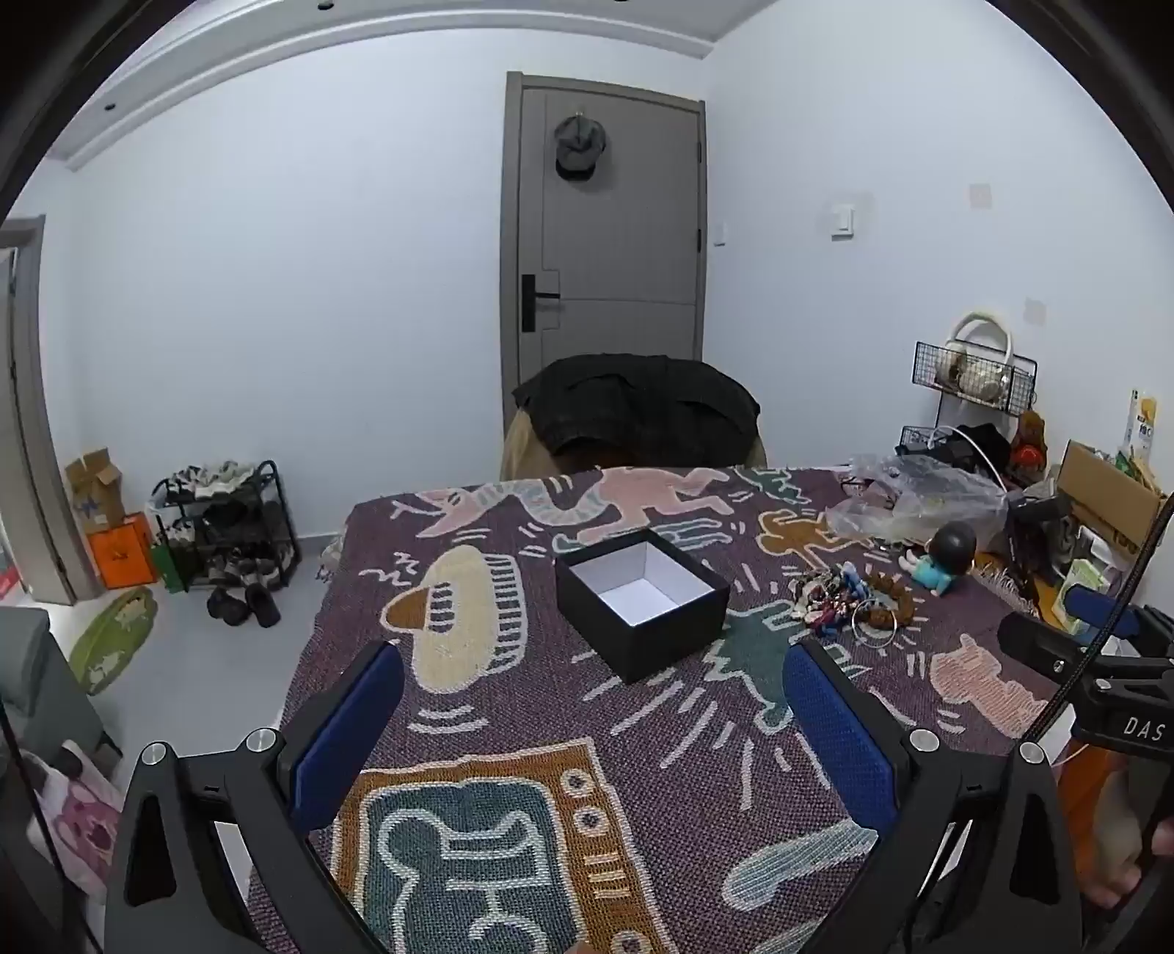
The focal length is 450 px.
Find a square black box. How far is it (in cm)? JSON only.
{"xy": [637, 650], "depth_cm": 32.1}
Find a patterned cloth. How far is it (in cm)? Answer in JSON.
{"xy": [532, 803], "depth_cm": 23.5}
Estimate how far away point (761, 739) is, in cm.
27.6
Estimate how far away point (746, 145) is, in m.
1.239
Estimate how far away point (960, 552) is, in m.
0.382
